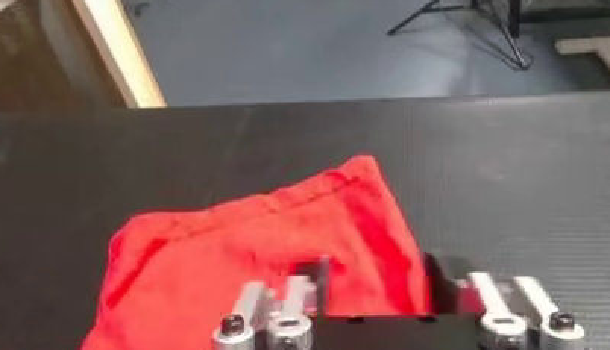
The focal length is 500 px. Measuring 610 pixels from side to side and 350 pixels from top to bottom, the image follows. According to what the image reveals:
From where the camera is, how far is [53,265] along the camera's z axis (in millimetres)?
271

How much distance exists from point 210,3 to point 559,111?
2757 mm

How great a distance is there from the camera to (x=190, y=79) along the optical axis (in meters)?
2.16

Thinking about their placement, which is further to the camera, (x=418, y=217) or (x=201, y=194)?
(x=201, y=194)

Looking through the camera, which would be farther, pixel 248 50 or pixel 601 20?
pixel 248 50

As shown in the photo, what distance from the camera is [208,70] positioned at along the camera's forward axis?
7.235ft

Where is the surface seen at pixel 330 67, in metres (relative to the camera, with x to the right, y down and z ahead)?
(0.106, -0.437, 2.015)

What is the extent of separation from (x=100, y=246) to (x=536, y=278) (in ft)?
0.71

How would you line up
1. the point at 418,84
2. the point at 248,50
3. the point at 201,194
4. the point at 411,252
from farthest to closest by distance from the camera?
the point at 248,50, the point at 418,84, the point at 201,194, the point at 411,252

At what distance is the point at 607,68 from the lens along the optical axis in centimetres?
161.6

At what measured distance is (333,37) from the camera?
2213 mm

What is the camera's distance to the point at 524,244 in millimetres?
221

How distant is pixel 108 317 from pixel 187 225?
0.06 metres

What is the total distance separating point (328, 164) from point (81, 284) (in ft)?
0.46

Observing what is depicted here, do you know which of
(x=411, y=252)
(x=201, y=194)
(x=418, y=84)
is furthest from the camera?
(x=418, y=84)

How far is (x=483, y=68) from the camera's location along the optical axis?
1782mm

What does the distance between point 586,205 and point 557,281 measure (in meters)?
0.05

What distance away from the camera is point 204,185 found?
11.67 inches

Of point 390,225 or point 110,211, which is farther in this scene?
point 110,211

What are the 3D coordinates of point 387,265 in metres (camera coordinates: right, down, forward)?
(0.040, 0.044, 0.241)

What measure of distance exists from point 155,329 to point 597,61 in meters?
1.87

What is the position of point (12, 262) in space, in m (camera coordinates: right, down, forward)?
(-0.152, 0.046, 0.280)

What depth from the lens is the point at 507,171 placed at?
0.26m
